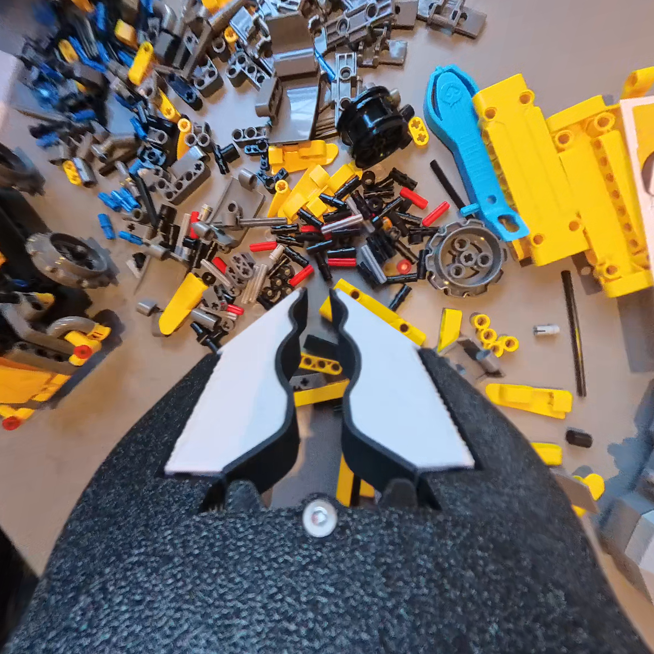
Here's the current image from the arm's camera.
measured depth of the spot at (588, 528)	16.4 centimetres
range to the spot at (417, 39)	16.3 centimetres
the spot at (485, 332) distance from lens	16.1 centimetres
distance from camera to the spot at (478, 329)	16.1 centimetres
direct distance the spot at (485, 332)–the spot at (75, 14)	31.3 centimetres
